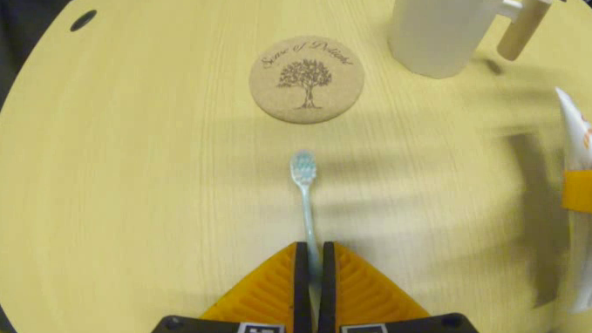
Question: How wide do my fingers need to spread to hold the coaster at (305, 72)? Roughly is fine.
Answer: 9 cm

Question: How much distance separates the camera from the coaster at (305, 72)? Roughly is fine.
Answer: 22 cm

